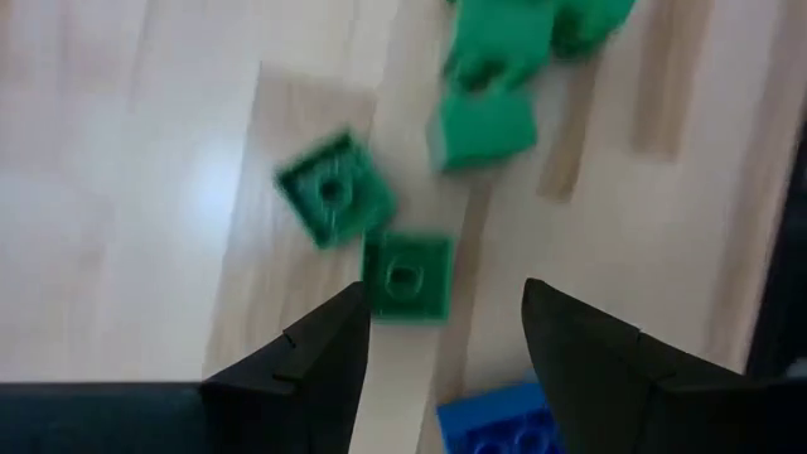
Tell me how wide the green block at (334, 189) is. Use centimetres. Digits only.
3.0
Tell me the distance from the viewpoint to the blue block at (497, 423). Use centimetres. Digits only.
15.5
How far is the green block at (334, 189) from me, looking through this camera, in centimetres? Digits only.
14.1
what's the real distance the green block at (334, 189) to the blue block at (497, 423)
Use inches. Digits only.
4.2
